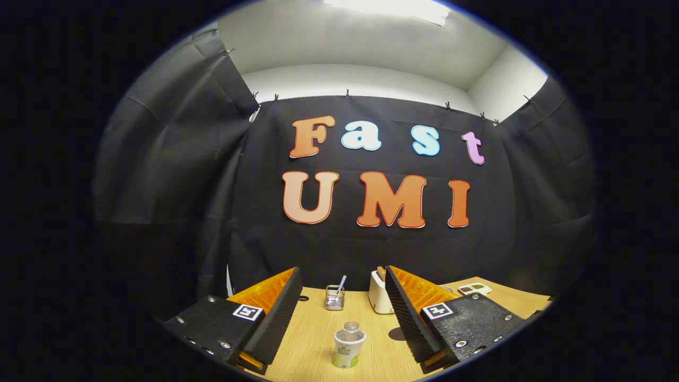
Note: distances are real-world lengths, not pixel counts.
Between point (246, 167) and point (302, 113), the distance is 0.549 m.
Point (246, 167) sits 0.888 m from the camera.
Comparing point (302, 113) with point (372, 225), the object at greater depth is point (302, 113).
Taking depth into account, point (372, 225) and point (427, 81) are 1.804 m apart.
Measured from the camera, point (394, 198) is 0.827 m away.
